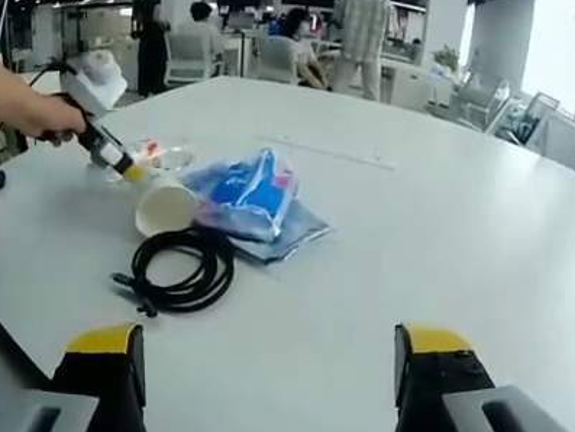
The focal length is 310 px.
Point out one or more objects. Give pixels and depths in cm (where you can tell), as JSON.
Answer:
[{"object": "cup", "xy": [164, 203], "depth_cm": 33.4}, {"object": "bottle", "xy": [158, 158]}, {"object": "blue packet", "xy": [252, 193], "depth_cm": 35.1}, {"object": "table", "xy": [496, 247], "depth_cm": 39.0}, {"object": "coiled cable", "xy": [177, 268]}]

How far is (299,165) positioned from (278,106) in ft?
1.332

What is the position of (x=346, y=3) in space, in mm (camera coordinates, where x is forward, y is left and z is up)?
(2246, -570, 1897)

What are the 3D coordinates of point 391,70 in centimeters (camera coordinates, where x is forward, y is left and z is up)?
(279.8, -110.8, 149.0)

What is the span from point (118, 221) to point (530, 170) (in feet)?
3.465

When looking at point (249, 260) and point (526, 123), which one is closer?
point (249, 260)

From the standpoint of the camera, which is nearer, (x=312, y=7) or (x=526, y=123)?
(x=526, y=123)

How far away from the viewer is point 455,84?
2594 millimetres

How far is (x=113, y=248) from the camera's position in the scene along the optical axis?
315 millimetres

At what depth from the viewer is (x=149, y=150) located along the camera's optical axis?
42.1cm

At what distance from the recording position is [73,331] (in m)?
0.216

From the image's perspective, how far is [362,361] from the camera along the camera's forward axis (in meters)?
0.239

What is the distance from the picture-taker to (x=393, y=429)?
185 mm

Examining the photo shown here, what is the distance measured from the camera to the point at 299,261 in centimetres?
33.9

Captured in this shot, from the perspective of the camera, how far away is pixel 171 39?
102.39 inches

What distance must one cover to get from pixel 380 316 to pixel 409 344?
0.670 feet

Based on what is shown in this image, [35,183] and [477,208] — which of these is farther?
[477,208]

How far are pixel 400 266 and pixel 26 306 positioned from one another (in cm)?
42.1
